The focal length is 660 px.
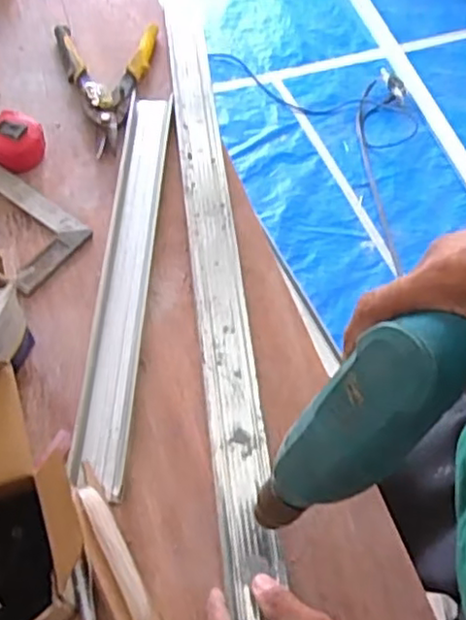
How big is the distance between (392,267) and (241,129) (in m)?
0.55

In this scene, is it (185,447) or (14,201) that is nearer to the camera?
(185,447)

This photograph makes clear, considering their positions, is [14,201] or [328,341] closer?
[14,201]

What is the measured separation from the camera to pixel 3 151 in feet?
2.31

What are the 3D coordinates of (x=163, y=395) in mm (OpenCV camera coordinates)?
(-65, 79, 612)

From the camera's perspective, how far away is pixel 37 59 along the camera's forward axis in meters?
0.82

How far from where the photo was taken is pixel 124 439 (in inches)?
23.14

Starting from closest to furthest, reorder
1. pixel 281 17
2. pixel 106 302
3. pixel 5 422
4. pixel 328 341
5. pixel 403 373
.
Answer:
pixel 403 373
pixel 5 422
pixel 106 302
pixel 328 341
pixel 281 17

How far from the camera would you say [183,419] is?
1.995ft

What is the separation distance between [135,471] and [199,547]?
8.3 centimetres

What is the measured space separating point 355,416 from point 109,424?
286 mm

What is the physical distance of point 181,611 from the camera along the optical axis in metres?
0.52

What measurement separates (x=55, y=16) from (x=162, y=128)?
0.25m

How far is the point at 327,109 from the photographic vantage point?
1775 millimetres

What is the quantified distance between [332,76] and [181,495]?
60.36 inches

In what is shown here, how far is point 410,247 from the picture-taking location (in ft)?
5.12

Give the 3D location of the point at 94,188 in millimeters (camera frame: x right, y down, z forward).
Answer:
(-156, -137, 726)

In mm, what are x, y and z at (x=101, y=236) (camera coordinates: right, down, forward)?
(-141, -79, 695)

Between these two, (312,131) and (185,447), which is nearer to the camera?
(185,447)

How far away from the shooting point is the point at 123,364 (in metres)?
0.62

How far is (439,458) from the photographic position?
0.58m

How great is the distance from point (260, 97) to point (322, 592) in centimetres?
149.0

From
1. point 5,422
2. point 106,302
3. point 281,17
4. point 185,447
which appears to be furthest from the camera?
point 281,17
